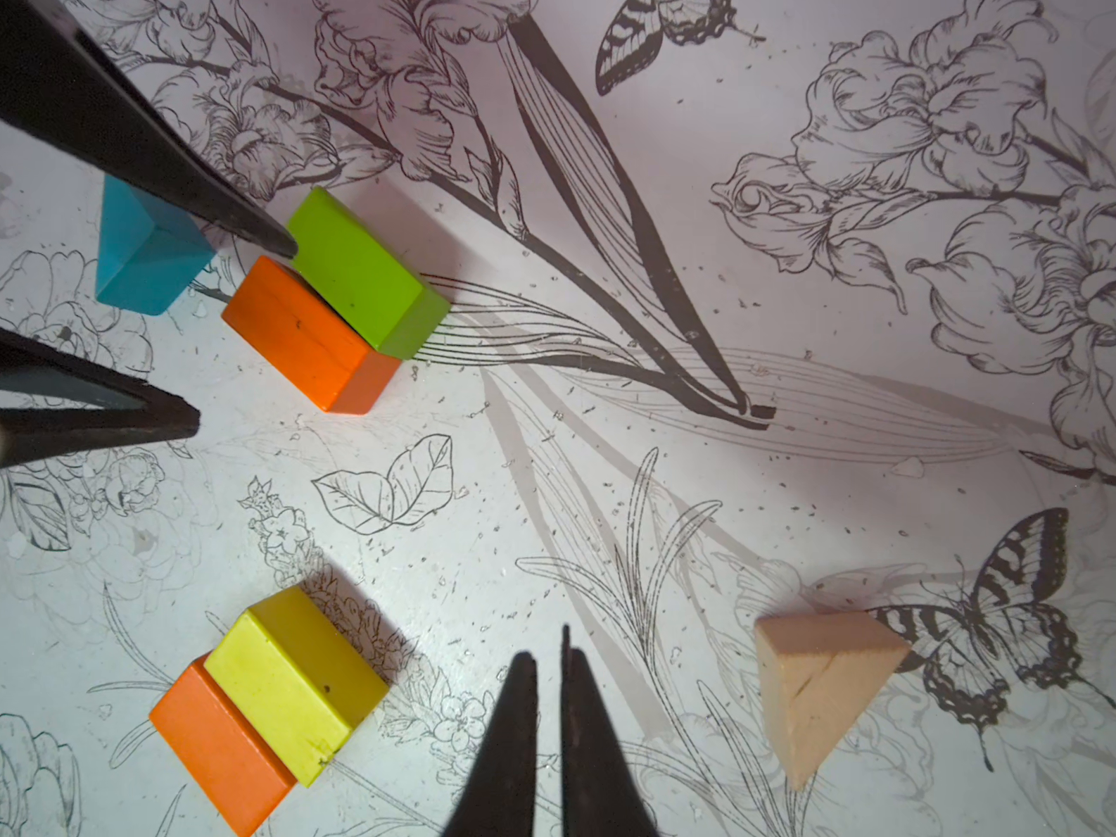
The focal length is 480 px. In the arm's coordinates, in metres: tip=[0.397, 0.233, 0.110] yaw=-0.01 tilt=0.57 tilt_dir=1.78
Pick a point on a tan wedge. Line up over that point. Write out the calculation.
Tan wedge: pixel (826, 691)
Spot straight below the gripper: (581, 566)
Offset right in the image ≈ 0.080 m
Offset up in the image ≈ -0.028 m
Image right, in the arm's axes = (cos(yaw), sin(yaw)) = (cos(-0.01), sin(-0.01)) = (1.000, -0.010)
Image up, in the arm's axes = (-sin(yaw), cos(yaw)) = (0.010, 1.000)
Move = offset right * image right + offset up * image up = 0.080 * (1.000, -0.010) + (-0.028) * (0.010, 1.000) = (0.080, -0.029) m
New position = tip + move = (0.397, 0.233) + (0.080, -0.029) = (0.477, 0.204) m
Distance to move = sqrt(0.080^2 + (-0.029)^2) = 0.085 m
Already lined up (within 0.02 m)? 0.085 >= 0.02, so no
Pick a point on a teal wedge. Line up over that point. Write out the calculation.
Teal wedge: pixel (145, 253)
Spot straight below the gripper: (581, 566)
Offset right in the image ≈ -0.182 m
Offset up in the image ≈ 0.120 m
Image right, in the arm's axes = (cos(yaw), sin(yaw)) = (cos(-0.01), sin(-0.01)) = (1.000, -0.010)
Image up, in the arm's axes = (-sin(yaw), cos(yaw)) = (0.010, 1.000)
Move = offset right * image right + offset up * image up = -0.182 * (1.000, -0.010) + 0.120 * (0.010, 1.000) = (-0.181, 0.122) m
New position = tip + move = (0.397, 0.233) + (-0.181, 0.122) = (0.216, 0.355) m
Distance to move = sqrt((-0.181)^2 + 0.122^2) = 0.218 m
Already lined up (within 0.02 m)? 0.218 >= 0.02, so no
